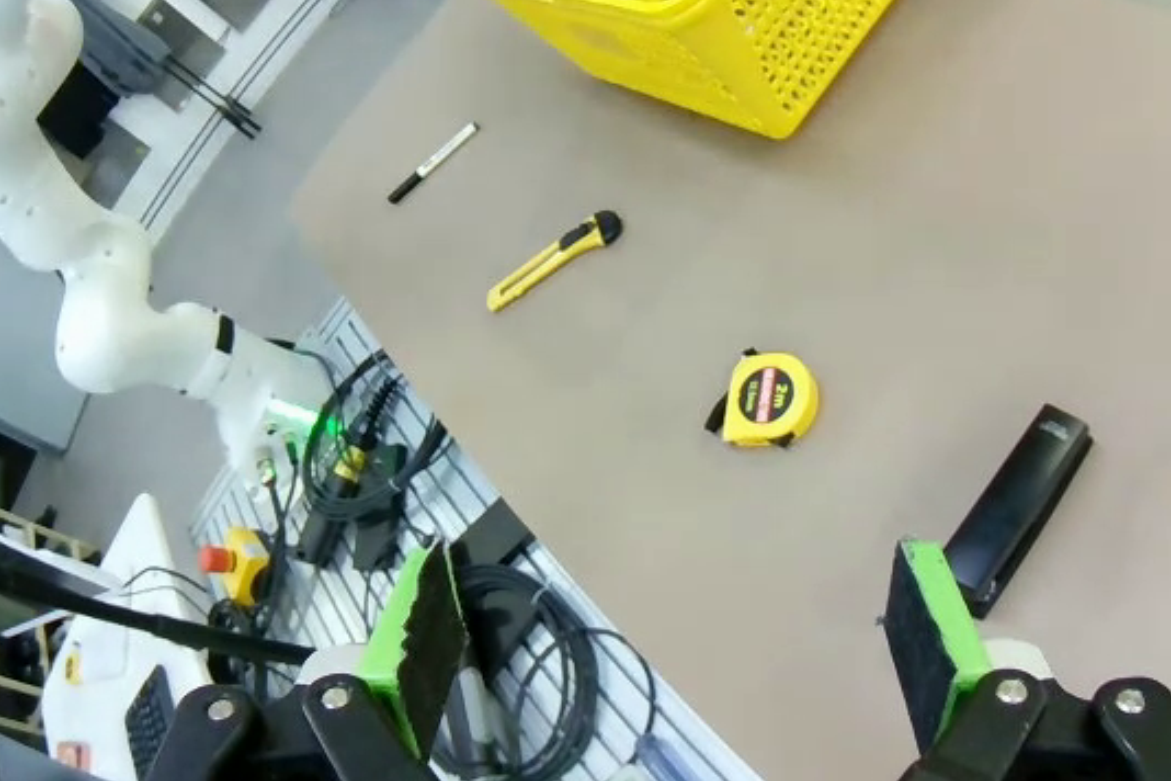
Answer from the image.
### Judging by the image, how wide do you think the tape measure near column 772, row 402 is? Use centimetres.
6.0 cm

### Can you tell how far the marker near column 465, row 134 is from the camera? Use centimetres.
87.0 cm

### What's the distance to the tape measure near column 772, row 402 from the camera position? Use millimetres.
497 mm

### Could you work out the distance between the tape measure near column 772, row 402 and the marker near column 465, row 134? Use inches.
21.2 in

